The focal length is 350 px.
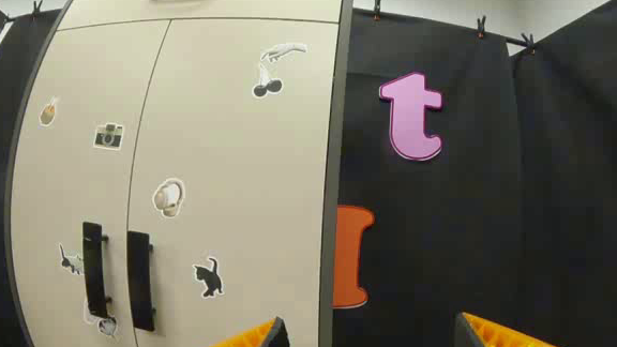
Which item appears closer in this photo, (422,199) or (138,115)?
(138,115)

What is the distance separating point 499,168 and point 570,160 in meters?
0.230

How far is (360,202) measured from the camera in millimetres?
936

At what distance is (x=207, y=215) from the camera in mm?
433

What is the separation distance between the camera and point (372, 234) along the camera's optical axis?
3.029ft

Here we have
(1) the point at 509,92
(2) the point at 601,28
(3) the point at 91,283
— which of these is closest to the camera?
(3) the point at 91,283

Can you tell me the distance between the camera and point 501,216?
3.009 feet

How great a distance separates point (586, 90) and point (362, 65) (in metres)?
0.708

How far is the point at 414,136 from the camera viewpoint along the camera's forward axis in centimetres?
97.0

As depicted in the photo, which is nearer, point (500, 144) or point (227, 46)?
point (227, 46)

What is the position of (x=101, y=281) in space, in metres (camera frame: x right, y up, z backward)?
(-0.283, -0.161, -0.377)

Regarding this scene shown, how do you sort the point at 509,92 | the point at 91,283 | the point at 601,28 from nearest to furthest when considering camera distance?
the point at 91,283, the point at 601,28, the point at 509,92

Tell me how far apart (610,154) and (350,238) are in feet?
2.484

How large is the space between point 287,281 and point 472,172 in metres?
0.774

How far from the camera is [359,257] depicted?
913 mm

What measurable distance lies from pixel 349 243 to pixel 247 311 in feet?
1.716

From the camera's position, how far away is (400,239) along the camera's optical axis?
0.923 metres

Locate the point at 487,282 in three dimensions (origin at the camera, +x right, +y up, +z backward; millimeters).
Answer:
(528, -383, -885)

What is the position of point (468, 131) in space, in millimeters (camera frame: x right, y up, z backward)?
(505, 153, -992)

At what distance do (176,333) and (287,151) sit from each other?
0.330 meters

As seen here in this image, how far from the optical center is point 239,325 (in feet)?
1.340

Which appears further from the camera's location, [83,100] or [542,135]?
[542,135]

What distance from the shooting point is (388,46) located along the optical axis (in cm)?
105.0
